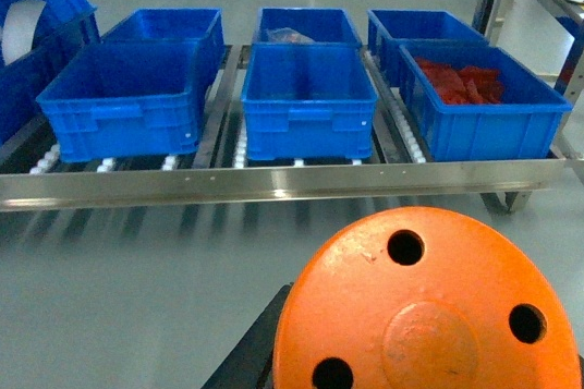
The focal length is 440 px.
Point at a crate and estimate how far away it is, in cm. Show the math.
Location: (293, 117)
Opposite edges: (243, 102), (375, 101)
Size in pixels = √((375 − 243)² + (102 − 101)²) = 132 px
Actual size ≈ 30.8 cm
Distance = focal length × actual size / size in pixels = 440 × 30.8 / 132 = 102.7 cm
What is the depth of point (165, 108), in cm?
102.2
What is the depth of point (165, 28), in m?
1.74
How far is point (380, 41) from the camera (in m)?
1.61
